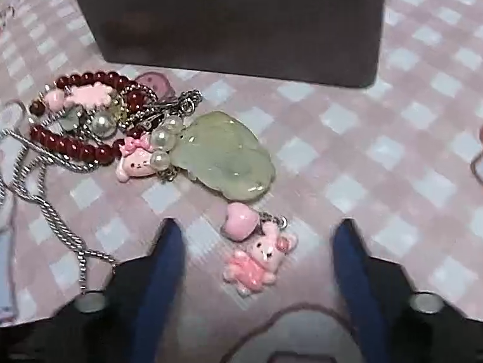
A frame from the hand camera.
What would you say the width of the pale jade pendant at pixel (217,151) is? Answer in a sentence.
The real width of the pale jade pendant at pixel (217,151) is roughly 2.7 centimetres.

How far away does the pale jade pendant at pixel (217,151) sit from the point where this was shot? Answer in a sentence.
In camera coordinates, the pale jade pendant at pixel (217,151) has a depth of 14.5 centimetres.

